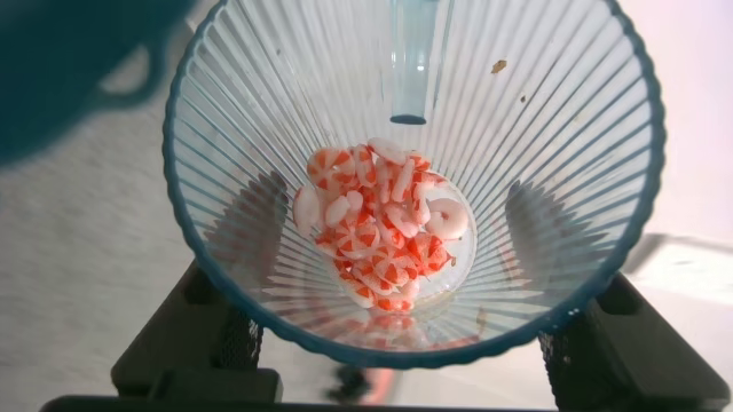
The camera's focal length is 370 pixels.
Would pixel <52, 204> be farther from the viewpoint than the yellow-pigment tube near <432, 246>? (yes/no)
I can't see the yellow-pigment tube here.
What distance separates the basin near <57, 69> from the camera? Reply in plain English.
The basin near <57, 69> sits about 19.7 cm away.
